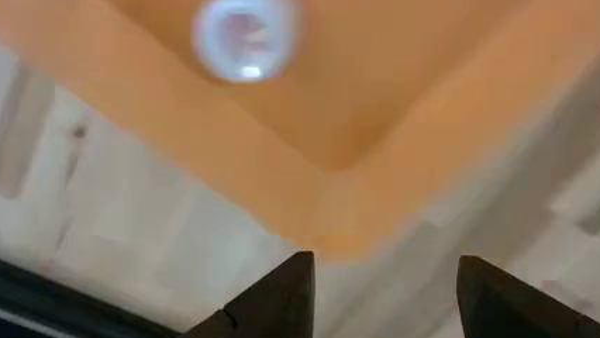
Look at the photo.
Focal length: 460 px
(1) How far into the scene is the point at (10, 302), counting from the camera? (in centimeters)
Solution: 33.2 cm
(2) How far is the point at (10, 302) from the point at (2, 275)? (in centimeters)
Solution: 2.2 cm
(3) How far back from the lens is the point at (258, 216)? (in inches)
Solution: 11.4 in
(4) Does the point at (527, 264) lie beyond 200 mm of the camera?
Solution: Yep
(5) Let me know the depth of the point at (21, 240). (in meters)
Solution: 0.313 m
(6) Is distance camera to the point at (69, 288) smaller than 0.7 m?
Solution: Yep
